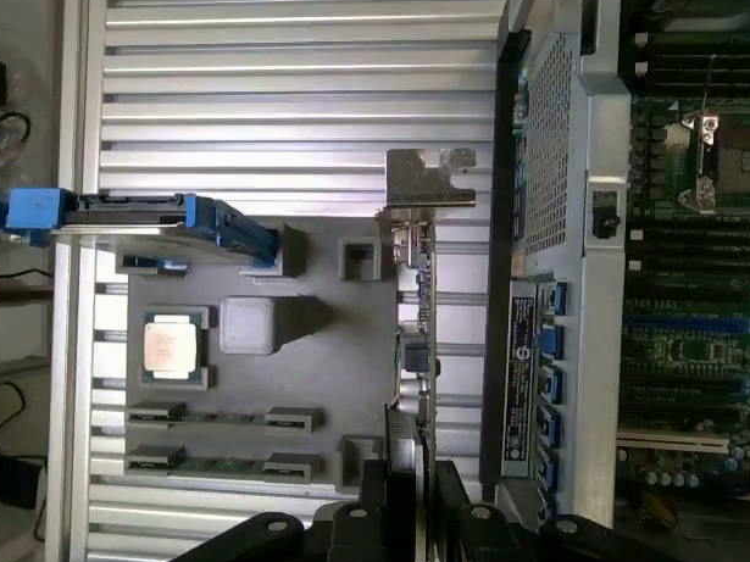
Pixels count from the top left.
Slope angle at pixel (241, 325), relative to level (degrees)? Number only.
1
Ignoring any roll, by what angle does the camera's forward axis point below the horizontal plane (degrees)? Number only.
84
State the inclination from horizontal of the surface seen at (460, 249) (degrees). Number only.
0
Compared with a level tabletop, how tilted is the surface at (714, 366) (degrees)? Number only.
1
